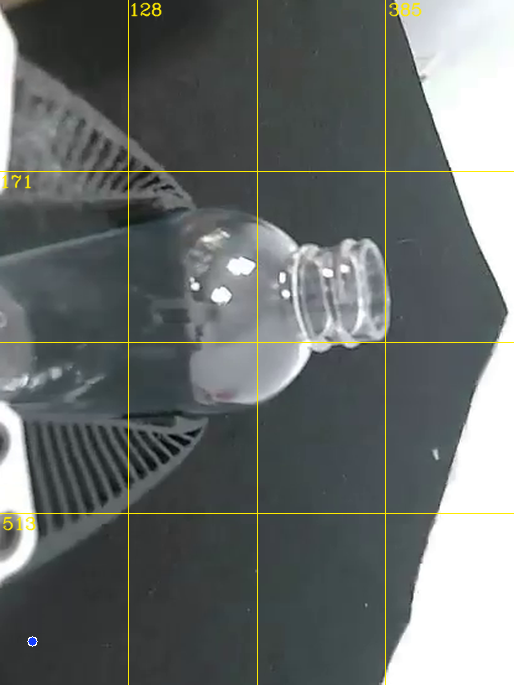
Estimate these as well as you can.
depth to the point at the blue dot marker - 18.4cm
